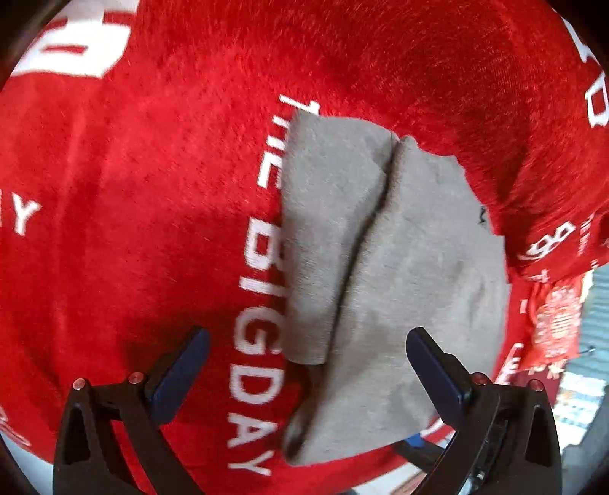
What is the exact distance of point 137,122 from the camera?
0.338 ft

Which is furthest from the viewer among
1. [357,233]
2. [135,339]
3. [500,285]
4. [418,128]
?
[500,285]

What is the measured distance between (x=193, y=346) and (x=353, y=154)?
0.480ft

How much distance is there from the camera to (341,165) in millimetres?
138

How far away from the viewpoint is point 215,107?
0.125 meters

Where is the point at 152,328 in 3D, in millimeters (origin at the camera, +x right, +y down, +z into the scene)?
(-86, 39, 107)

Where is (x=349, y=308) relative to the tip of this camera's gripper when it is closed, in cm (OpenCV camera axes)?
(2.6, -0.6, 0.3)

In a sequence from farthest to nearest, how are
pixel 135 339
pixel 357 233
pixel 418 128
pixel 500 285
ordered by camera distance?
pixel 500 285
pixel 418 128
pixel 357 233
pixel 135 339

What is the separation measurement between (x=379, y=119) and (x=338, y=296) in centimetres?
16.5

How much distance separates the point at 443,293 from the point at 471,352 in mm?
120

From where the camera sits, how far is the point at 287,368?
13.5cm

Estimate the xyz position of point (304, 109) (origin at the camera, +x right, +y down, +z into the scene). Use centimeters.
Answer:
(-0.1, -11.2, 15.0)

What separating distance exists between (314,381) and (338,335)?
39 mm

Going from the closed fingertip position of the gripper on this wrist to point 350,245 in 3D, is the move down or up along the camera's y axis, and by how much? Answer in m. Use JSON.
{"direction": "up", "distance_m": 0.043}

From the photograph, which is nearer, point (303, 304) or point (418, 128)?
point (303, 304)

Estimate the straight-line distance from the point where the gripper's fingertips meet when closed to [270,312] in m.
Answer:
0.021

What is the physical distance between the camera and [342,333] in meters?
0.132

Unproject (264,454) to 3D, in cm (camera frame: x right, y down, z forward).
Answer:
(-2.9, 13.9, 12.3)

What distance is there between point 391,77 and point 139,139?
0.196 metres

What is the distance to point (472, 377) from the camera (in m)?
0.066

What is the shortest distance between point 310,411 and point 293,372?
32mm

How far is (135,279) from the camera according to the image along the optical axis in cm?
10.4

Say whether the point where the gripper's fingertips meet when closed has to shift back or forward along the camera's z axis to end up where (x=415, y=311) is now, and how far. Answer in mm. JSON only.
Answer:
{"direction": "forward", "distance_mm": 34}

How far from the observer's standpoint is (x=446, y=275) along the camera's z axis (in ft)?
0.628

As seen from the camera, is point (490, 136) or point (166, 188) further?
point (490, 136)

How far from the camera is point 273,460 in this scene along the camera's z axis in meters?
0.125

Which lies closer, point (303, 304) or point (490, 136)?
point (303, 304)
